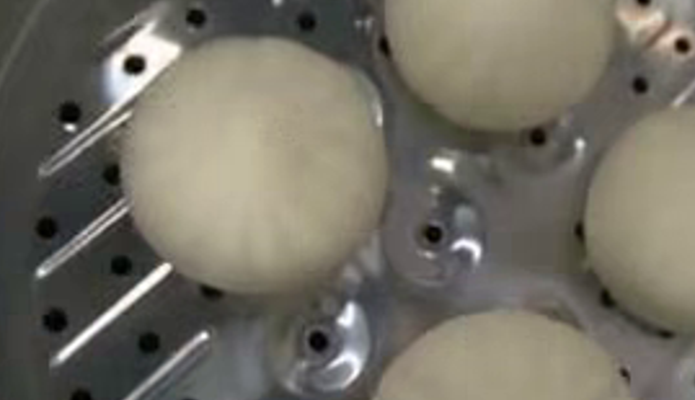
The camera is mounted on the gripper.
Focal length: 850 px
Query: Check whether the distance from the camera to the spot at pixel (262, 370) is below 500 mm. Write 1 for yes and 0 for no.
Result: 1
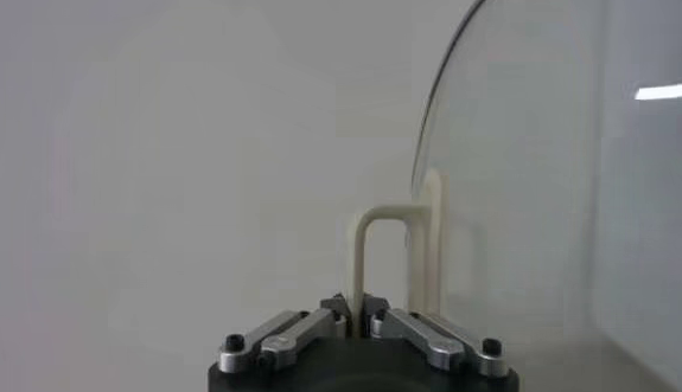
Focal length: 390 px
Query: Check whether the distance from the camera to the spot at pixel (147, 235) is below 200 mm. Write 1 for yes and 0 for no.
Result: 0
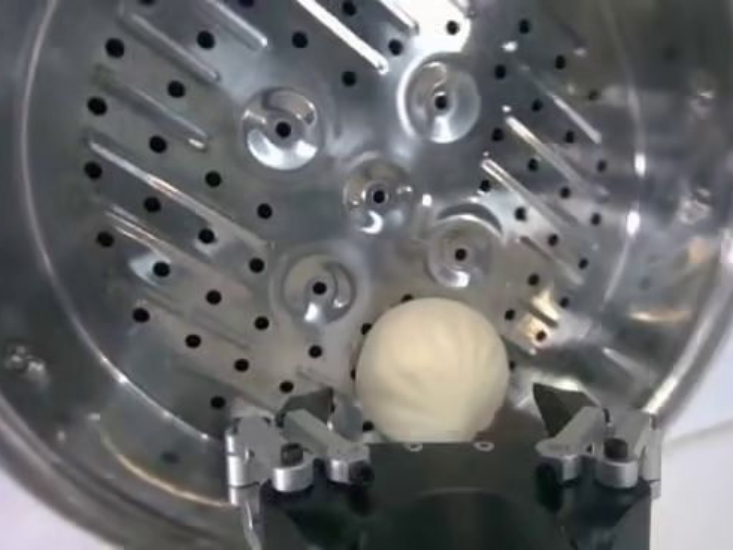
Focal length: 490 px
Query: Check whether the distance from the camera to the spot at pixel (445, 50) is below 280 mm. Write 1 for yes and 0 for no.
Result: 1
